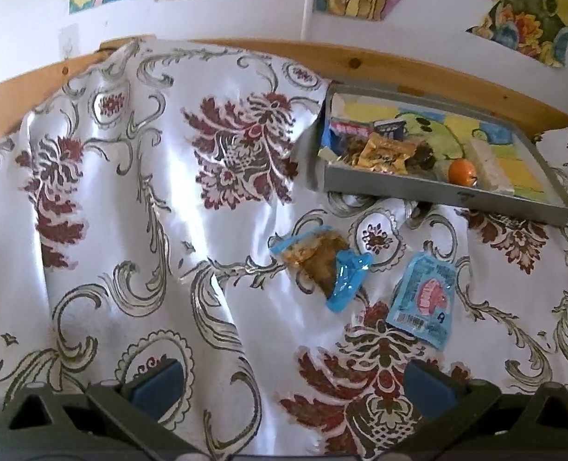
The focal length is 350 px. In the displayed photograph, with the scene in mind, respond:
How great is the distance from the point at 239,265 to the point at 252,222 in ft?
0.167

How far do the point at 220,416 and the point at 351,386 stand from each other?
0.111 metres

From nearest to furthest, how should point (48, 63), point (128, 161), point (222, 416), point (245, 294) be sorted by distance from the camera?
point (222, 416)
point (245, 294)
point (128, 161)
point (48, 63)

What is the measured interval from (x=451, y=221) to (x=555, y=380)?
8.29 inches

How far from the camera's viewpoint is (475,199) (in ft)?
1.191

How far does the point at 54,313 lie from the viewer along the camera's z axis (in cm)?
19.8

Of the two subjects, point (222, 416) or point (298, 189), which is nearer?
point (222, 416)

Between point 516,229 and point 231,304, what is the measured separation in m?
0.344

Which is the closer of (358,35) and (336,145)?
(336,145)

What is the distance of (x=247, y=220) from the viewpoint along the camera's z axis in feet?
1.111

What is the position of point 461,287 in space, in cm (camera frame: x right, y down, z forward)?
(18.9, 5.7, 32.9)

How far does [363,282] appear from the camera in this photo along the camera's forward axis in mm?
319

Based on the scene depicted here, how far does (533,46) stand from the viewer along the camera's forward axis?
485 millimetres

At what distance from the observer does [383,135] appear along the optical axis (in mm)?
467

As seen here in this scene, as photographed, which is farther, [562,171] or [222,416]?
[562,171]

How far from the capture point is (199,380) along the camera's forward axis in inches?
8.07

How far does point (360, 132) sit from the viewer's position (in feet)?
1.541

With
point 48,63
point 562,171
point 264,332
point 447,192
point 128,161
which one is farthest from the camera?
point 48,63

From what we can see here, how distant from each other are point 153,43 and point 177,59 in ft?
0.228

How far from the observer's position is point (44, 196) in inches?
10.60

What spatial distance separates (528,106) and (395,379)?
577 mm

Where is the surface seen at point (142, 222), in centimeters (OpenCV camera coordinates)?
(-12.9, -1.0, 29.5)

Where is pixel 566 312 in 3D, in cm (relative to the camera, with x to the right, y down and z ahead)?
(33.2, 8.2, 29.3)
